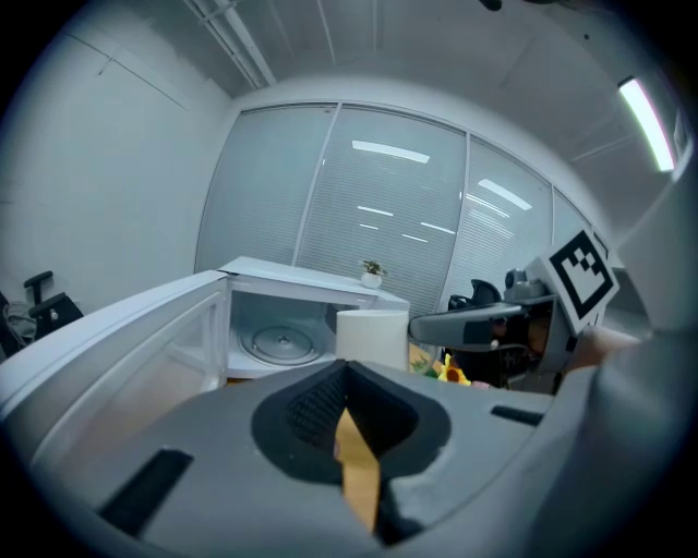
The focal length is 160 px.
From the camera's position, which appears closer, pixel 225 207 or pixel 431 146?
pixel 431 146

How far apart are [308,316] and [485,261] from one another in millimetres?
1303

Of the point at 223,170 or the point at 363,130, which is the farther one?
the point at 223,170

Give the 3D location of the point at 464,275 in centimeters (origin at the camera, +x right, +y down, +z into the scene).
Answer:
(85.0, -2.4, 105.7)

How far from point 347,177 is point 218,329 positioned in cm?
120.4

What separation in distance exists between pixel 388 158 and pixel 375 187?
272 mm

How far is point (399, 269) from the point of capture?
1103mm

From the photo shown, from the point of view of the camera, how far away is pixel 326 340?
512 millimetres

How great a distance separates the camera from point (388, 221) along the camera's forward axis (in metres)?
1.08

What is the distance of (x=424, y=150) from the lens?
3.317 ft

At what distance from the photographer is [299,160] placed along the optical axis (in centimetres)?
109.4

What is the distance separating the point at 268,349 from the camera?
1.306 ft

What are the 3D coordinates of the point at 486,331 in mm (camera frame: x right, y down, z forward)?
(110, 42, 104)

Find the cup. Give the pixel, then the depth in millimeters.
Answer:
(371,336), 147 millimeters

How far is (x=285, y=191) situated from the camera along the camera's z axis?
1.12 metres

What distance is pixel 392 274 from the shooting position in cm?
111.1

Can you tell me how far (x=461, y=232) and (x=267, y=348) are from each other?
1.33 m
